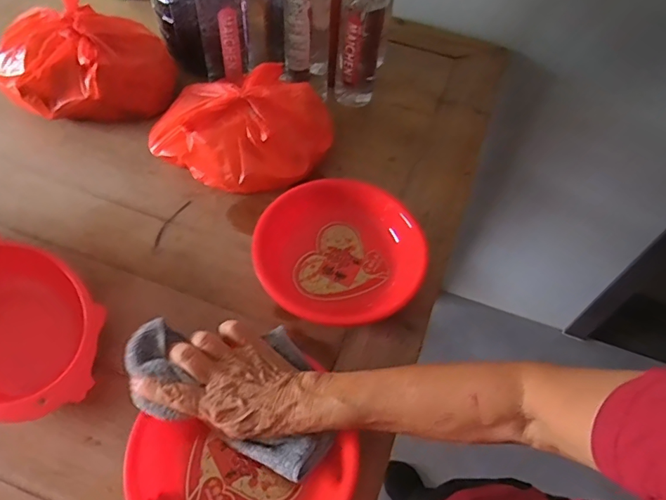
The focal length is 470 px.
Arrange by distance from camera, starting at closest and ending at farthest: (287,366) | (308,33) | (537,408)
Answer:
(537,408) → (287,366) → (308,33)

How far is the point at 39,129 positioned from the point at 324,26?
1.350 feet

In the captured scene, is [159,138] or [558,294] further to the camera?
[558,294]

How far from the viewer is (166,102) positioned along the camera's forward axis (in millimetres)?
665

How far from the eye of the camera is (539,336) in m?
1.435

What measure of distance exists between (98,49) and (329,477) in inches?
22.34

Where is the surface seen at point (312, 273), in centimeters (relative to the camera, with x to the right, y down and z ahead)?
(-2.4, 2.7, 53.2)

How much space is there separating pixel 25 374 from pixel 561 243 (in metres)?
1.328

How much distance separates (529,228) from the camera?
1.339 meters

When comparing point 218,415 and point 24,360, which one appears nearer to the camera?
point 218,415

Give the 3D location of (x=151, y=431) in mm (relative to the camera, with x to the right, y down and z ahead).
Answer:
(-164, 164, 424)

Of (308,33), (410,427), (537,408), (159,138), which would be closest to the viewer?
(537,408)

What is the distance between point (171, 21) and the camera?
0.667 metres

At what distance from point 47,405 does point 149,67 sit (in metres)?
0.445

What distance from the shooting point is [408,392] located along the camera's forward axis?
1.216ft

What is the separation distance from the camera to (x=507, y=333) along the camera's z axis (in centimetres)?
145.6

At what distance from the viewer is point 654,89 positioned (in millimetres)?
818

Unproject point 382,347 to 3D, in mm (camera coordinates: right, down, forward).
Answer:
(53, 103, 495)

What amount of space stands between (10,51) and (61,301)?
14.43 inches

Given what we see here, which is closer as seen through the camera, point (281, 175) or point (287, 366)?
point (287, 366)

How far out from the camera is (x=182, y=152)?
22.62 inches

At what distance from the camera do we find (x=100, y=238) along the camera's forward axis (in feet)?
1.814

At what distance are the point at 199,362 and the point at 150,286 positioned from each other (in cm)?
14.0
